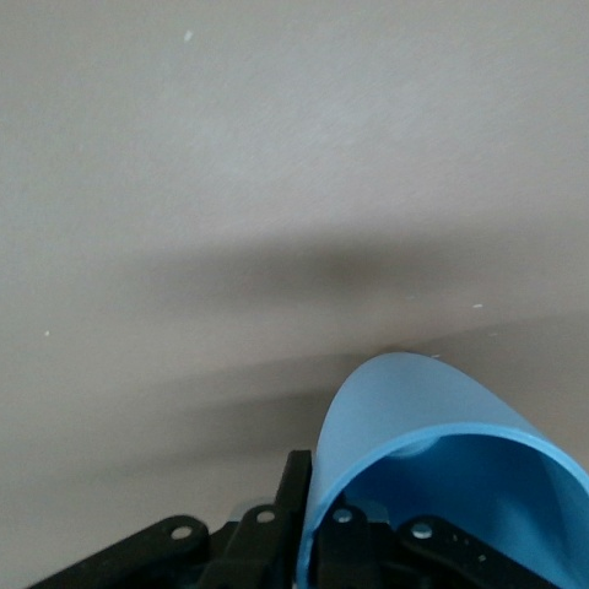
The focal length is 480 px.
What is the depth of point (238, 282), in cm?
22.3
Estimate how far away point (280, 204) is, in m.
0.21
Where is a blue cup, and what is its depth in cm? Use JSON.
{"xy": [497, 479], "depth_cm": 17.7}
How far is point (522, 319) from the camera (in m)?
0.23
